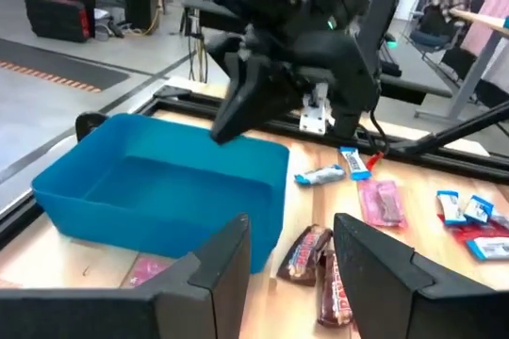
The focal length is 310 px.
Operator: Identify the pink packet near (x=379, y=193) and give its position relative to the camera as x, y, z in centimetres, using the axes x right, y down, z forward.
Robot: (18.1, 3.4, 48.5)
